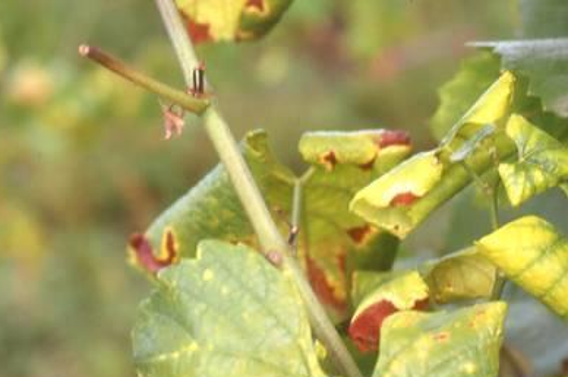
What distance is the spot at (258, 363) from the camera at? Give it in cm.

It's 59.8cm away.

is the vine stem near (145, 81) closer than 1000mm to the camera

yep

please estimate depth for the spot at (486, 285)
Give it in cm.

It's about 64.3cm away.

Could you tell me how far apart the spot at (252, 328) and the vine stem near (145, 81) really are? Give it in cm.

My estimate is 9.5cm.

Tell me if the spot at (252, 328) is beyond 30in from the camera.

nope

